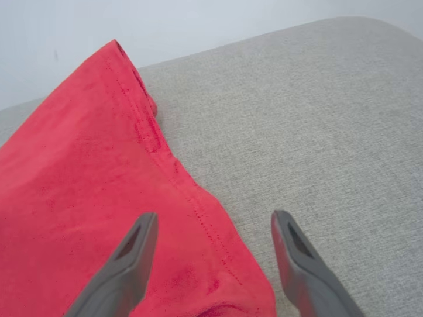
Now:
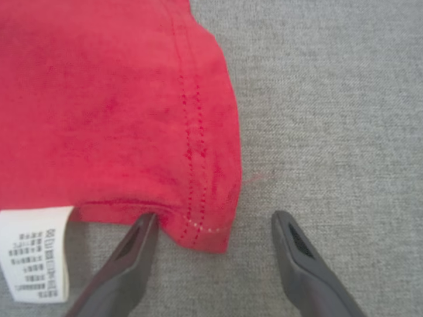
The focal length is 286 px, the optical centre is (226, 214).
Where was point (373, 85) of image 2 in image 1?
hidden
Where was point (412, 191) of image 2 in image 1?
hidden
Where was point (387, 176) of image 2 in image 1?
hidden
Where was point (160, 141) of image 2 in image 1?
out of view
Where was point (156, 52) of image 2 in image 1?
hidden
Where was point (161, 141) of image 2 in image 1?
out of view
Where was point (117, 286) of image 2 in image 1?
on the gripper
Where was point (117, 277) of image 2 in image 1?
on the gripper
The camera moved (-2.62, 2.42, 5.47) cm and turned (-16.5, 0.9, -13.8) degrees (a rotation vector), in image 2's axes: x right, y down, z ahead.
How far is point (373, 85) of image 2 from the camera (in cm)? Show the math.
Match in image 1: hidden, so can't triangulate
Depth by eye ≈ 12.0 cm
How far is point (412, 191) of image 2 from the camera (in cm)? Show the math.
Match in image 1: hidden, so can't triangulate
Depth by eye ≈ 10.7 cm
